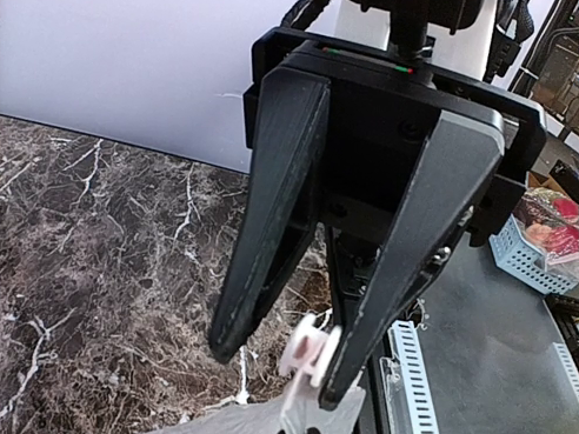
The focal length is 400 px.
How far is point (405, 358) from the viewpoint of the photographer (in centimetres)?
49.2

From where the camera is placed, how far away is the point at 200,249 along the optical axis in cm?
53.2

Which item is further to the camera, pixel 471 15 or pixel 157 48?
pixel 157 48

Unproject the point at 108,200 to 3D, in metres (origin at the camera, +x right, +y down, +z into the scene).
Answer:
(-0.260, -0.025, 0.544)

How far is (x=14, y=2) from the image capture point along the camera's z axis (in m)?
0.56

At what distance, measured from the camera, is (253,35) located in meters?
0.62

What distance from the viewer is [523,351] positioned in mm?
574

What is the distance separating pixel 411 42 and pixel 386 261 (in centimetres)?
6.6

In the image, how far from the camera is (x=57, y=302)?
390 mm

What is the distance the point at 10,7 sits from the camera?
562 mm

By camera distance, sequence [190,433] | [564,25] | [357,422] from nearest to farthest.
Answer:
[190,433]
[357,422]
[564,25]

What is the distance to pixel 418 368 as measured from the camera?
19.02 inches

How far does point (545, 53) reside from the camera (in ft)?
1.95

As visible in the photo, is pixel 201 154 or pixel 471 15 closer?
pixel 471 15

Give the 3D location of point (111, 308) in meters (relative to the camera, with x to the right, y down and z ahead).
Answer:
(-0.199, 0.101, 0.413)

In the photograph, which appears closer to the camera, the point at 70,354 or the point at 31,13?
the point at 70,354

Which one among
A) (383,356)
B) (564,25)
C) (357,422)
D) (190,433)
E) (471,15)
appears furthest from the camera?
(564,25)

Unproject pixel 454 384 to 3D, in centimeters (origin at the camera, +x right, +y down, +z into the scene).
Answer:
(22.3, 22.3, 47.9)

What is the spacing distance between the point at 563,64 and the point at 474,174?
0.74 meters

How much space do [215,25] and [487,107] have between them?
60.2cm

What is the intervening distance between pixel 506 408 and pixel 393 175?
51.5 cm

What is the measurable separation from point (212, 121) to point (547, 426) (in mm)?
760

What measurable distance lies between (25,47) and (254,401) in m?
0.73
